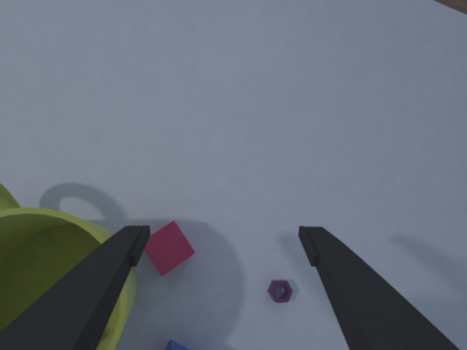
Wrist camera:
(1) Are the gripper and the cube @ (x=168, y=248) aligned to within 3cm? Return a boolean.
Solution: false
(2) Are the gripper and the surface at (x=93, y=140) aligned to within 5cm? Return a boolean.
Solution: false
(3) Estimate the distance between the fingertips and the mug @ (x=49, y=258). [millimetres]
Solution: 145mm
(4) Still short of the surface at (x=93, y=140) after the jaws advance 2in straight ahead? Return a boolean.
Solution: true
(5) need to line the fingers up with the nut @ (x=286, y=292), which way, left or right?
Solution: right
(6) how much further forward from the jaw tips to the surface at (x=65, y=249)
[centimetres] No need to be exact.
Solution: 7cm
